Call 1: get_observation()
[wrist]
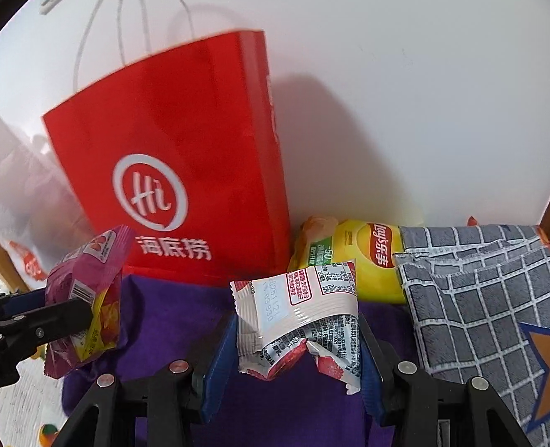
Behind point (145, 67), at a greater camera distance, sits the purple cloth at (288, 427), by 3.6 cm.
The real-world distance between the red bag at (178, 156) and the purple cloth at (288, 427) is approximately 24.5 cm.
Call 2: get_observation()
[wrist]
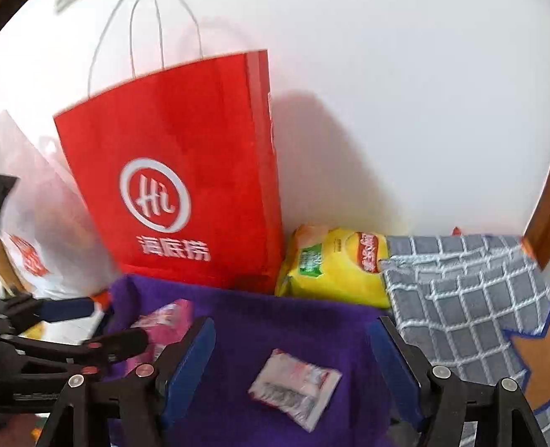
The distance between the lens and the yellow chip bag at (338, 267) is 29.1 cm.
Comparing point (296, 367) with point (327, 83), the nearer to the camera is point (296, 367).
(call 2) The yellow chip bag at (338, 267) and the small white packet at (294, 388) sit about 14.7 cm from each other.
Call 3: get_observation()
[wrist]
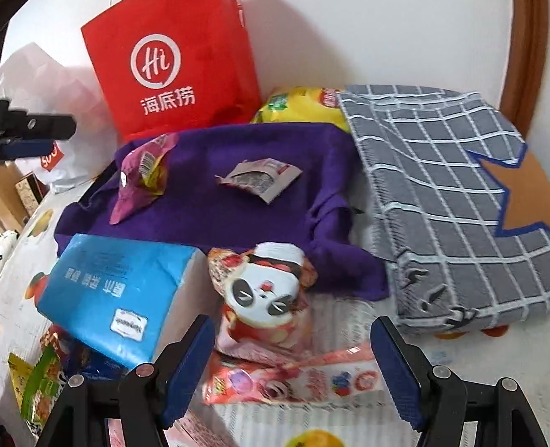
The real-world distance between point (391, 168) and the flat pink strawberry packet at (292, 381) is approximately 17.6 cm.
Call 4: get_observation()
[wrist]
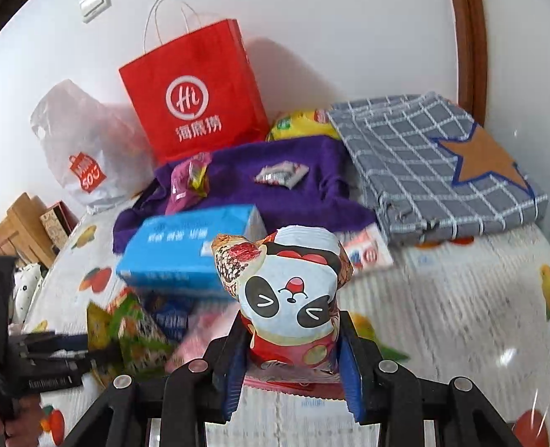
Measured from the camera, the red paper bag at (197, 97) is 40.4 cm away.
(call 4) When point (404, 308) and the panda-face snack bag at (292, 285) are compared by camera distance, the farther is point (404, 308).
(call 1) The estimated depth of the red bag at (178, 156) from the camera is 18.4 cm.
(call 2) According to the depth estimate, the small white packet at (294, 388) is 19.7 cm from the camera.
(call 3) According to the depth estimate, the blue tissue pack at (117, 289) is 13.8 cm from the camera.
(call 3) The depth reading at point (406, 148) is 25.0 cm.
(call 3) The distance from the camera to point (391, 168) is 19.5 cm.
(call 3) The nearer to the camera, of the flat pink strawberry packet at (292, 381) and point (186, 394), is point (186, 394).
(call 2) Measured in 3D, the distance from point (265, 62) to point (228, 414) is 33.9 cm.
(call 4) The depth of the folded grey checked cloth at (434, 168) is 30.1 cm.
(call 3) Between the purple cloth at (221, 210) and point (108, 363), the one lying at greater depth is the purple cloth at (221, 210).
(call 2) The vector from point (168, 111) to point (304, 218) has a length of 24.2 cm.
